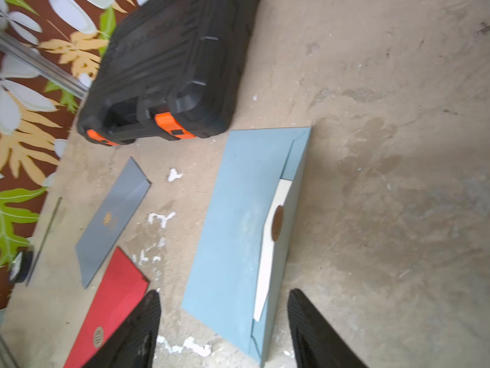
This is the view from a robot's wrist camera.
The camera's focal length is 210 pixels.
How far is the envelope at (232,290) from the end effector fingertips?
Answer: 13.7 cm
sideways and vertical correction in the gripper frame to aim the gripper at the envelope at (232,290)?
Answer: right by 1.0 cm, down by 10.5 cm
